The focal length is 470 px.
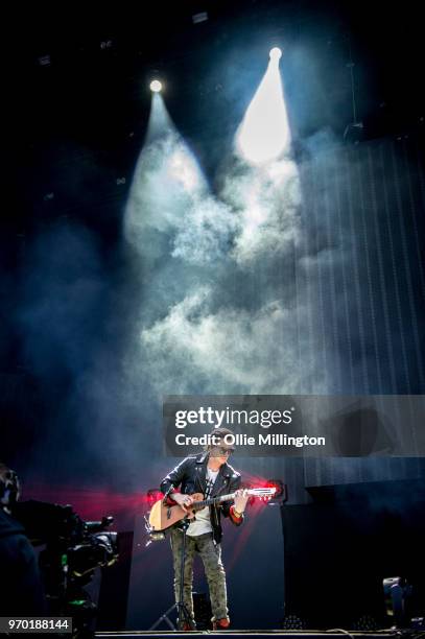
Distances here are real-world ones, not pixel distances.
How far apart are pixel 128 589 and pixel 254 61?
6.89 meters

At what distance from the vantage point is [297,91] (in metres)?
6.54

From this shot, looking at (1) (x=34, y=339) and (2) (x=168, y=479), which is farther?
(1) (x=34, y=339)

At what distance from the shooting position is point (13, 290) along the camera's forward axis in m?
8.02

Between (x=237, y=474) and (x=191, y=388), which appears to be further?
(x=191, y=388)

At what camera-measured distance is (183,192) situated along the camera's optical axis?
7742 millimetres

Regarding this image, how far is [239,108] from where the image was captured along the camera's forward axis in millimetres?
6941

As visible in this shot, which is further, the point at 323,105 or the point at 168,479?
the point at 323,105

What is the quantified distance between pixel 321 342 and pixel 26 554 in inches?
207

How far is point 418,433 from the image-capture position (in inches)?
221

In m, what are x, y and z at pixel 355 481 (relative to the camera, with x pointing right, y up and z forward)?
(1.72, -1.95, 5.64)

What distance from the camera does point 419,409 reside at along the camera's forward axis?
5.68 m

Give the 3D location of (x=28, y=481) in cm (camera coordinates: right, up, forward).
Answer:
(-274, -242, 700)

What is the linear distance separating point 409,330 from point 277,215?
8.60 feet

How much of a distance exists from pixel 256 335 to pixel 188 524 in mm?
3483

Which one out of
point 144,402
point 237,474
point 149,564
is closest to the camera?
point 237,474

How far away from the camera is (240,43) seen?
5.82 meters

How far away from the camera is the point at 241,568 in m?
5.66

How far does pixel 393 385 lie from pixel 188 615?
11.8 feet

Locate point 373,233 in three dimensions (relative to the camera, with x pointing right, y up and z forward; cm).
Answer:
(226, 121, 660)

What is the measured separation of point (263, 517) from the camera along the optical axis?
5.78 m

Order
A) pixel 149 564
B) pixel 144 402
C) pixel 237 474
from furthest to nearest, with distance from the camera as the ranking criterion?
pixel 144 402 → pixel 149 564 → pixel 237 474

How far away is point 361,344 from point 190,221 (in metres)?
3.37
